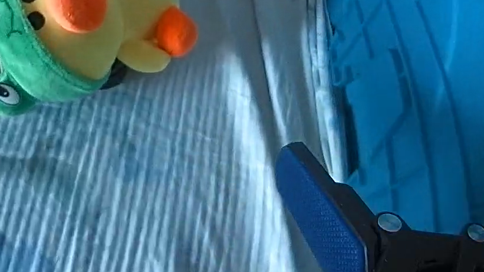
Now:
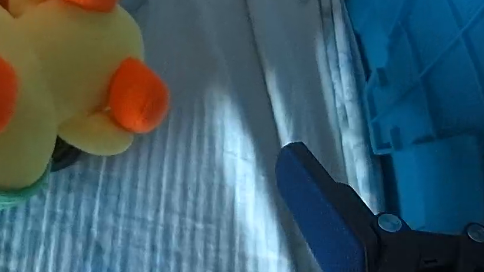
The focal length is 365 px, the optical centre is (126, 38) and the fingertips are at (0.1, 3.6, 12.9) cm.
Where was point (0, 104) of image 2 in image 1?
[98, 12]
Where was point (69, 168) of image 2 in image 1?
[114, 87]
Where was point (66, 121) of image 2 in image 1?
[127, 40]
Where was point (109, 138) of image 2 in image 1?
[153, 57]
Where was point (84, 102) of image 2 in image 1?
[140, 30]
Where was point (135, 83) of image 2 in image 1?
[176, 22]
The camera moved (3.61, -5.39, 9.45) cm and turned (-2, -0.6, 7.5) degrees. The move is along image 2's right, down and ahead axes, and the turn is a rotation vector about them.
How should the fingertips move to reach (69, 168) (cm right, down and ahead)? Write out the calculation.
Same point in image 1: (114, 87)
Lens distortion: too large to triangulate
Estimated depth ≈ 23.4 cm
Right of the camera ≈ -3.9 cm
Down from the camera ≈ 8.8 cm
From the fingertips = (right, down, depth) - fingertips = (-3.9, 8.8, 23.4) - (0.1, 3.6, 12.9) = (-4.0, 5.2, 10.5) cm
If I closed now, would that point be between the fingertips? no
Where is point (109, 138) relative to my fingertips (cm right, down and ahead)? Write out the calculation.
Same point in image 1: (153, 57)
Lens distortion: small
Without the rotation = (153, 57) rotated by (2, 0.6, -7.5) degrees = (158, 40)
Disparity in y = 40 - 138 = -98 px
Pixels from centre = 40 - 38 = 2 px
Depth = (focal length · move down - pixels from centre · move ahead) / disparity = (365 · (-5.39) - 2 · 9.45) / (-98) = (-1967.35 - 18.9) / (-98) = -1986.25 / (-98) = 20.3 cm
Right of the camera = (x - centre x) · depth / focal length = (109 - 126) · 20.3 / 365 = -0.9 cm
Down from the camera = (y - centre y) · depth / focal length = (138 - 38) · 20.3 / 365 = 5.6 cm
From the fingertips = (right, down, depth) - fingertips = (-0.9, 5.6, 20.3) - (0.1, 3.6, 12.9) = (-1.0, 2.0, 7.4) cm
If I closed now, would that point be between the fingertips? no
